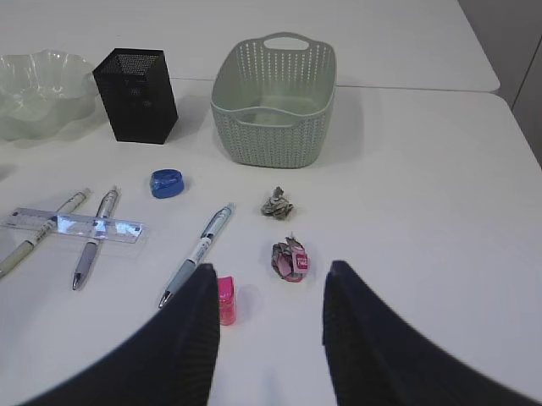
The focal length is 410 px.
<question>Which half of the photo would a careless crop have to discard to lose the blue sharpener at (166,181), left or right?</question>
<answer>Left.</answer>
<question>To drop the blue sharpener at (166,181) out of the shot soonest, which way should the camera pan, right or left?</question>
<answer>Right.</answer>
